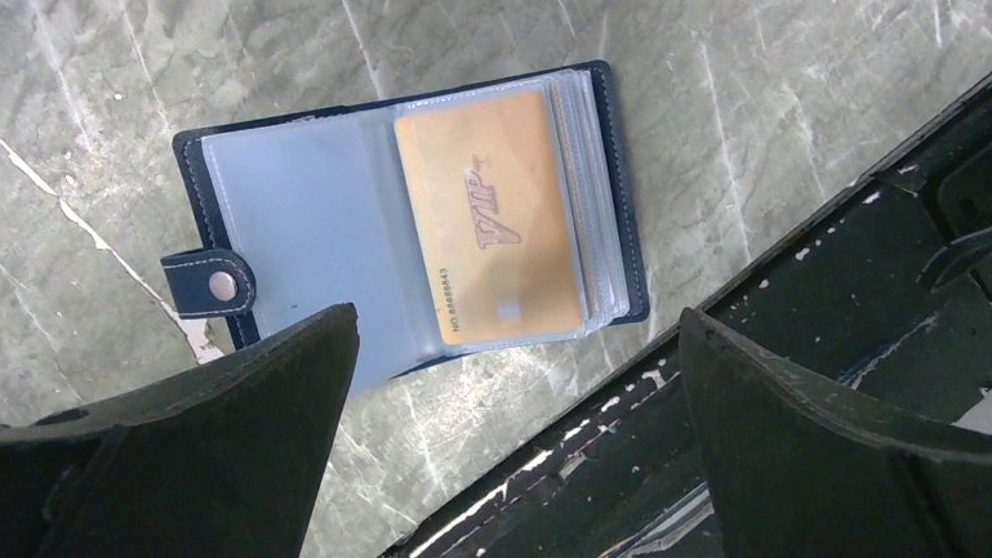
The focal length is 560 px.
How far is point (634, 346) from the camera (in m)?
0.24
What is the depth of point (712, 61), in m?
0.22
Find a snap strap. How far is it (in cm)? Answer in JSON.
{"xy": [214, 282], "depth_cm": 17.3}
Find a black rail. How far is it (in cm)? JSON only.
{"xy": [897, 263], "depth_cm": 24.2}
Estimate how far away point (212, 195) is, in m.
0.18
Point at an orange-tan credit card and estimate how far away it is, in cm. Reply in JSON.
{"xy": [503, 215], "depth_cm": 19.9}
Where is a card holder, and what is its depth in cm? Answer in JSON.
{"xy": [316, 197], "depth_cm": 18.9}
